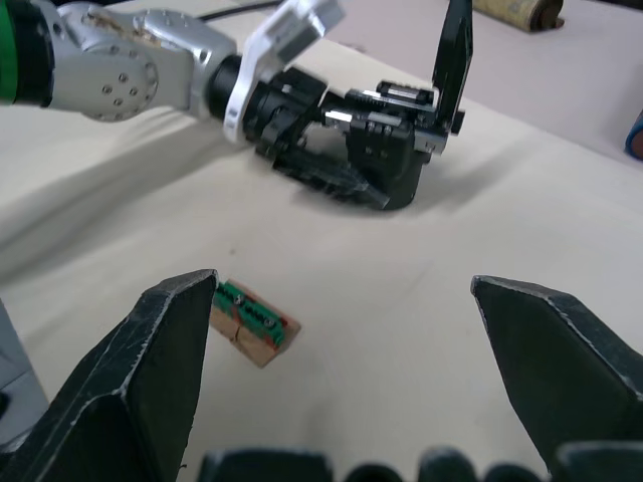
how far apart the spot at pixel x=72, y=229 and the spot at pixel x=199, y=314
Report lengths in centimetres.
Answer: 21.2
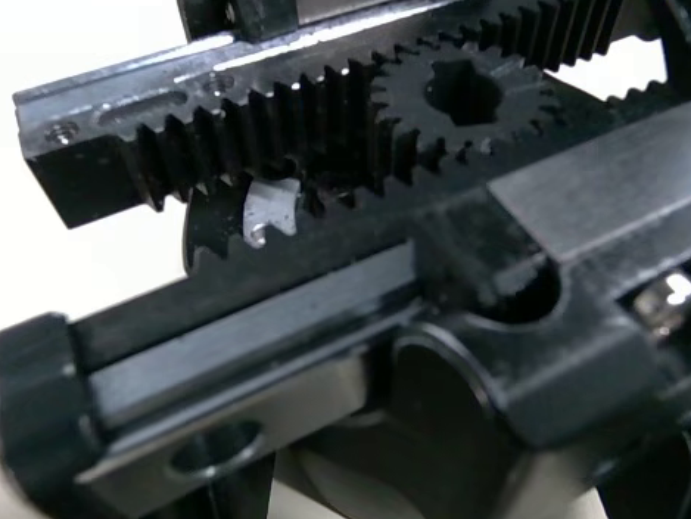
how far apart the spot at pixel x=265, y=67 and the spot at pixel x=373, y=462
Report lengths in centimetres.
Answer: 4.6
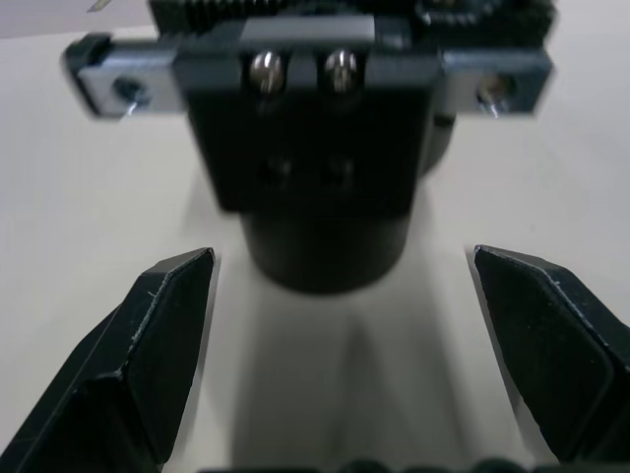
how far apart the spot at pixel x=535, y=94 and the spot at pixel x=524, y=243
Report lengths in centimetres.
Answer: 6.1
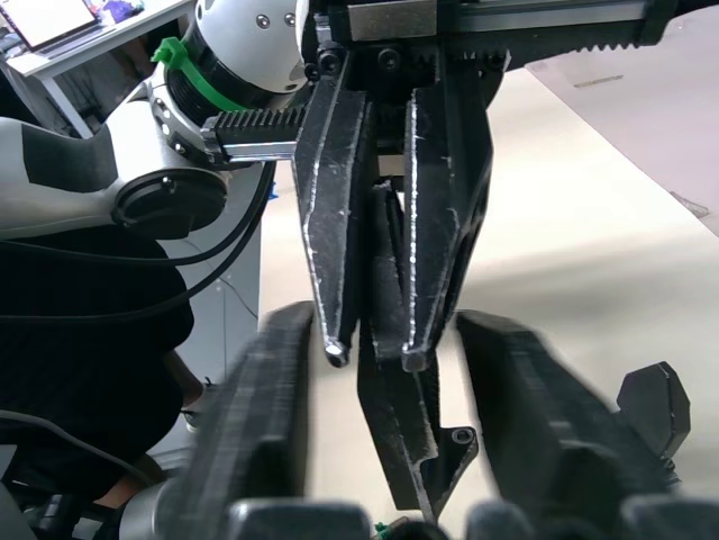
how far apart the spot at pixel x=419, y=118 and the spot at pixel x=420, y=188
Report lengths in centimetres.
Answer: 1.6
